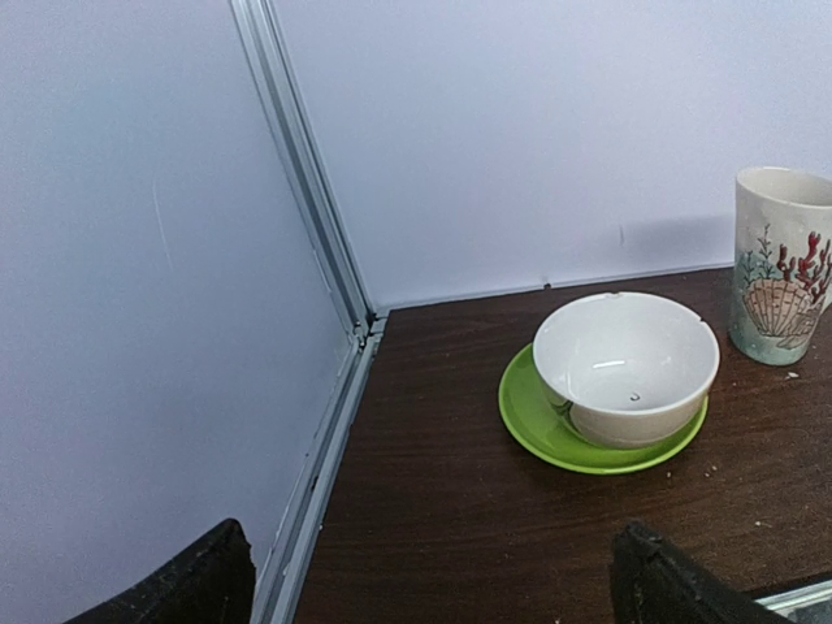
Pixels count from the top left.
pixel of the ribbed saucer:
ribbed saucer not found
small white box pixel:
not visible
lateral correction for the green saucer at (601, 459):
right
